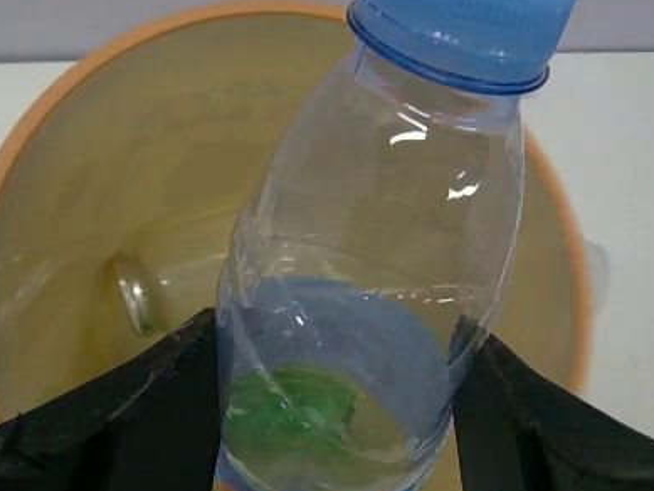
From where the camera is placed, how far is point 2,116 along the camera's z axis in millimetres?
481

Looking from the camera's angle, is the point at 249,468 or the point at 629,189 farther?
the point at 629,189

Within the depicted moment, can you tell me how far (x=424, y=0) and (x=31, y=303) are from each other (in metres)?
0.244

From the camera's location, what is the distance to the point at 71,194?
29.8 centimetres

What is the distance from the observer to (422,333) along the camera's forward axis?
0.414 ft

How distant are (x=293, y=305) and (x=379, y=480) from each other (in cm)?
4.1

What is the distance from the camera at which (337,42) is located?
0.277 m

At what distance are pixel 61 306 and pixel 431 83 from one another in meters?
0.288

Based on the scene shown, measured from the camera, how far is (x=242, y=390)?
13.3 cm

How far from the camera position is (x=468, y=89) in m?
0.101

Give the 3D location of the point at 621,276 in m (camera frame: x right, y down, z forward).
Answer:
(0.258, 0.027, 0.563)

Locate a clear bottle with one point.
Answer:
(372, 205)

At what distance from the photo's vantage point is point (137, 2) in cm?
44.7

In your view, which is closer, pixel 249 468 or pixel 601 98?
pixel 249 468

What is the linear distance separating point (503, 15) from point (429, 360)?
65mm

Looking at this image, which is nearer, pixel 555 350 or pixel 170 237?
pixel 555 350

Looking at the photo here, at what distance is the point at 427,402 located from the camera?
0.131m

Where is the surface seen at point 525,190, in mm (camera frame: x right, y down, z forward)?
(87, -24, 283)
